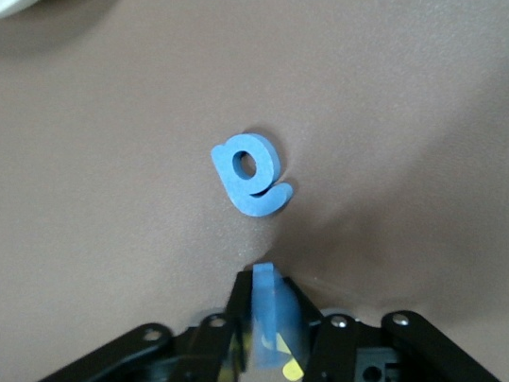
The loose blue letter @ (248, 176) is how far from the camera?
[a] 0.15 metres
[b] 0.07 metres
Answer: [a]
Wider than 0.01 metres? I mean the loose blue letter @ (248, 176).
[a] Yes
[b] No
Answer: [a]
